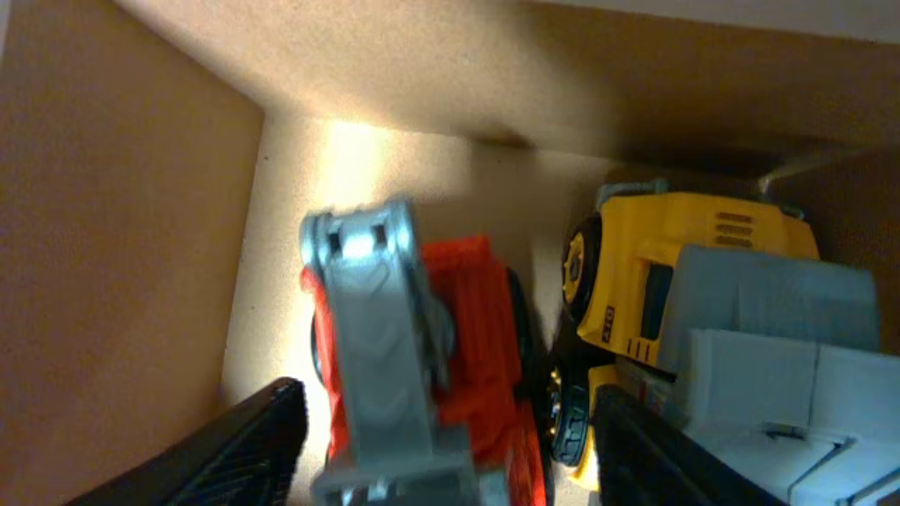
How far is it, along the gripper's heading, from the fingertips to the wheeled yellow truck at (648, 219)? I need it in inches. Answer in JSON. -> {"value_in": 1.0}
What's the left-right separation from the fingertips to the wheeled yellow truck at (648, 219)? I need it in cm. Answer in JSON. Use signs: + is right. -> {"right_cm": 4.7}
